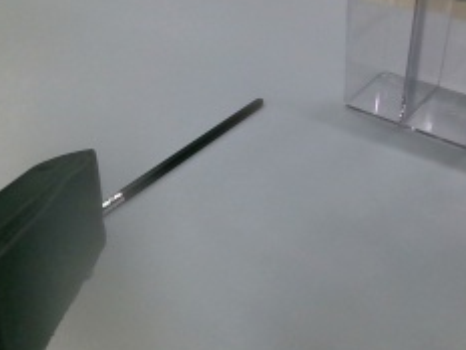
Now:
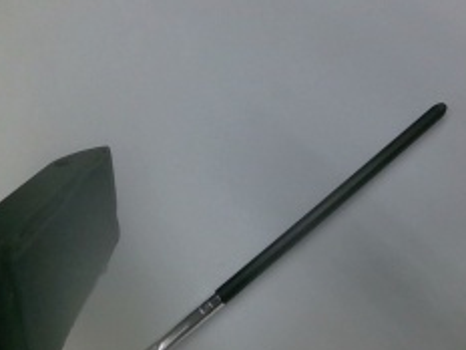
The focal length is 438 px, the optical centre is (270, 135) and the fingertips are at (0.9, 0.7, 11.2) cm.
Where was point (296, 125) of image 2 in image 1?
[171, 119]
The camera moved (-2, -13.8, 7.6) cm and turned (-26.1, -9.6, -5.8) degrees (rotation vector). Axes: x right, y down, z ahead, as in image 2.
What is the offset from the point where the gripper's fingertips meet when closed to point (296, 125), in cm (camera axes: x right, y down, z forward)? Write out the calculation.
Match in image 1: (171, 119)
Lens distortion: small
Corrected for the turn = (171, 119) rotated by (26.1, 9.6, 5.8) degrees = (252, -104)
Disparity in y = -104 - 125 = -229 px
Pixels from centre = -104 - 135 = -239 px
Depth = (focal length · move down - pixels from centre · move ahead) / disparity = (438 · (-13.8) - (-239) · 7.6) / (-229) = (-6044.4 - (-1816.4)) / (-229) = -4228 / (-229) = 18.5 cm
Right of the camera = (x - centre x) · depth / focal length = (296 - 270) · 18.5 / 438 = 1.1 cm
Down from the camera = (y - centre y) · depth / focal length = (125 - 135) · 18.5 / 438 = -0.4 cm
Offset = (right, down, depth) - fingertips = (1.1, -0.4, 18.5) - (0.9, 0.7, 11.2) = (0.2, -1.1, 7.3) cm
Between the fingers? no
